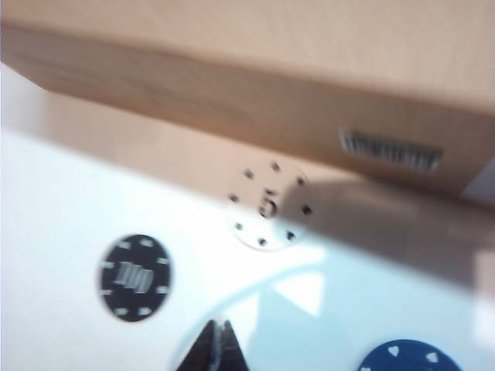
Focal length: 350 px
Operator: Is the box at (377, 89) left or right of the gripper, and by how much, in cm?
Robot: 4 cm right.
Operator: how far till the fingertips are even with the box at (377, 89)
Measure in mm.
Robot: Around 14 mm to go.
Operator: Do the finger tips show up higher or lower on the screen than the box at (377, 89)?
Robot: In the shot, the finger tips appear lower than the box at (377, 89).
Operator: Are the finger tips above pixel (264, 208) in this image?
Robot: No.
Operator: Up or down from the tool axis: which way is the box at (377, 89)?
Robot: You'd move up.
